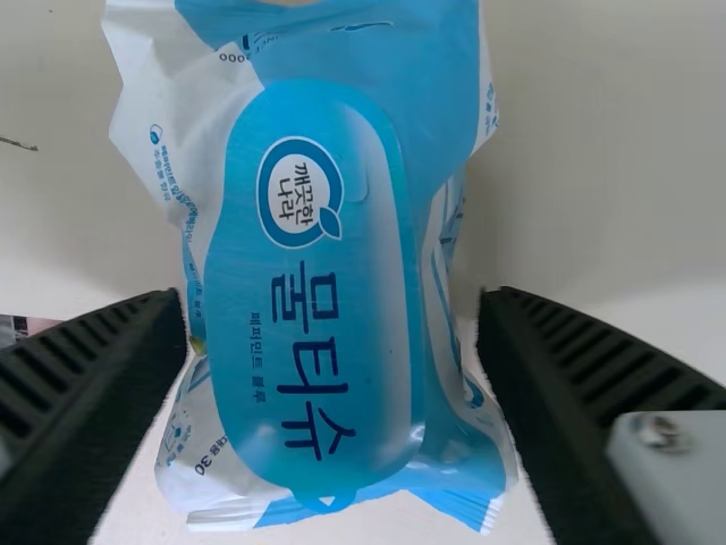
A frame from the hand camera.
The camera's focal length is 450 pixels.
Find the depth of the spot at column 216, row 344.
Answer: Around 8.6 centimeters
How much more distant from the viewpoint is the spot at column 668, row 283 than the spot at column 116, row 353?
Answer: Around 5.1 centimeters
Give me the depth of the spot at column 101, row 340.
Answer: Around 9.0 centimeters
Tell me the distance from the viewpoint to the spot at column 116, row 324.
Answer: Around 9.6 centimeters
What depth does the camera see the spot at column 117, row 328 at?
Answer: Around 9.4 centimeters
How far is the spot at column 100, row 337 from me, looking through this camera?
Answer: Around 9.1 centimeters
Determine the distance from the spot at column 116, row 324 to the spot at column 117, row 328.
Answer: Around 0.2 centimeters
